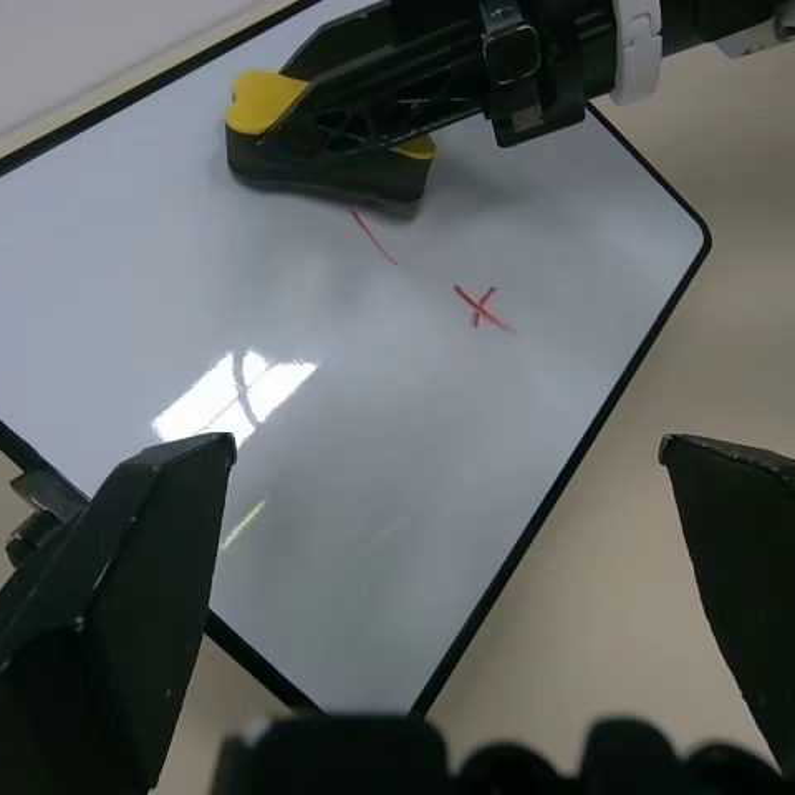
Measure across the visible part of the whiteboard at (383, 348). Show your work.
Real span: about 15.9 cm
Opposite edges: (120, 111), (548, 497)
Span in the image = sqrt((548 - 120)^2 + (497 - 111)^2) = 576 px
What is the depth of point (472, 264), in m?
0.208
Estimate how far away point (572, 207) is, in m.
0.233
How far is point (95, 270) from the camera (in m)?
0.156
